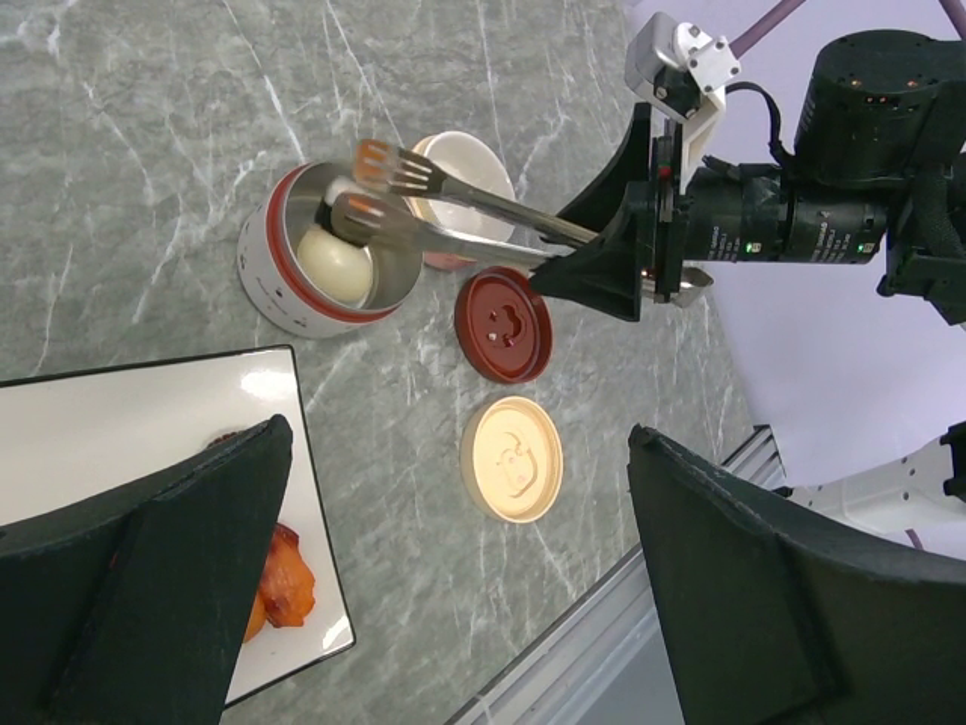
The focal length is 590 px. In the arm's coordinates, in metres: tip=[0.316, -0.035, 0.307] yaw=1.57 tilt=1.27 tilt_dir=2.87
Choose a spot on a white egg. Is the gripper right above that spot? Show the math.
White egg: pixel (335, 260)
Spot straight below the gripper: (165, 494)
Offset right in the image: about 0.072 m
Offset up in the image: about 0.161 m
Image right, in the arm's axes = (cos(yaw), sin(yaw)) = (cos(1.57), sin(1.57)) = (0.001, 1.000)
Image up, in the arm's axes = (-sin(yaw), cos(yaw)) = (-1.000, 0.001)
Move = offset right * image right + offset up * image up = 0.072 * (0.001, 1.000) + 0.161 * (-1.000, 0.001) = (-0.161, 0.072) m
New position = tip + move = (0.316, -0.035) + (-0.161, 0.072) = (0.155, 0.037) m
Length of the move = sqrt((-0.161)^2 + 0.072^2) = 0.176 m
Lined up (within 0.02 m)? 0.176 >= 0.02, so no
